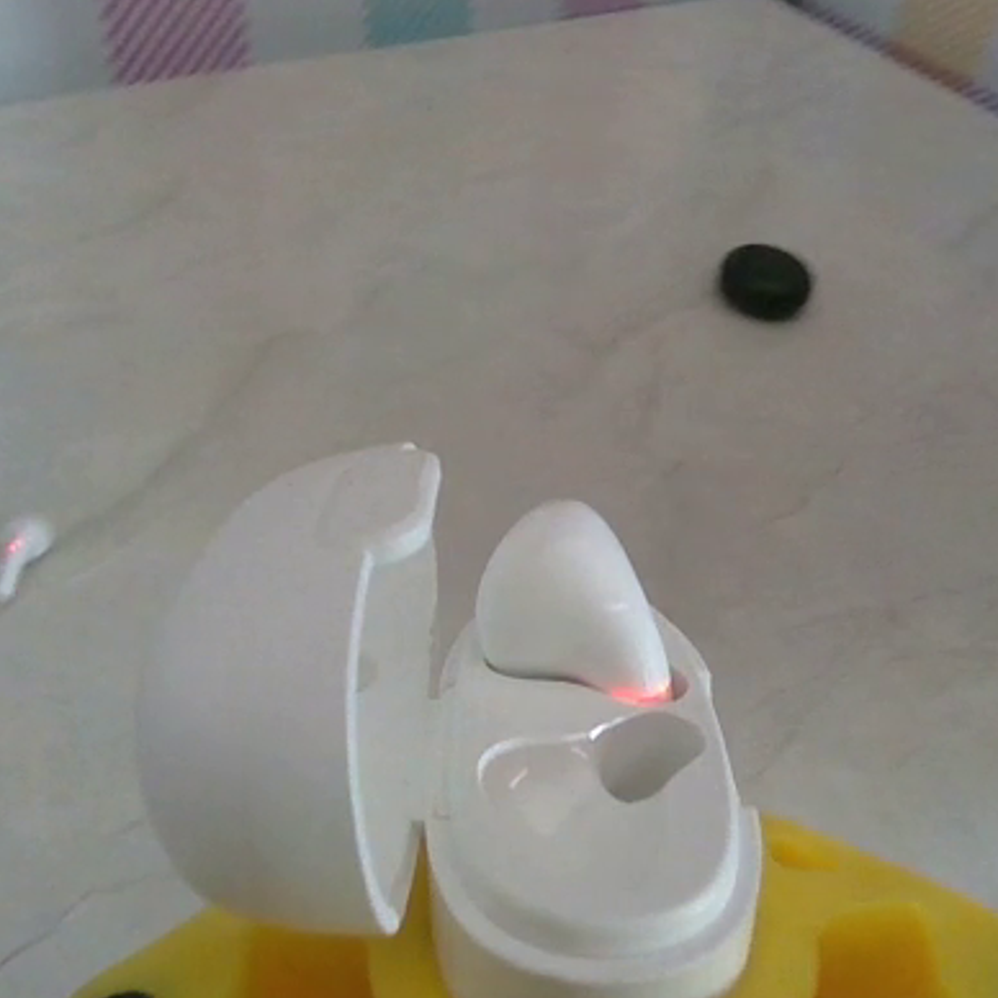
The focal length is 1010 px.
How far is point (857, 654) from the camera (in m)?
0.37
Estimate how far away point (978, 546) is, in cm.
41.6
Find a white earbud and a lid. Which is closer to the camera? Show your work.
White earbud: at (29, 536), depth ≈ 34.4 cm
Lid: at (286, 695), depth ≈ 5.7 cm
Comparison: 5.7 < 34.4
Closer: lid
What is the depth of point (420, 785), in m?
0.07
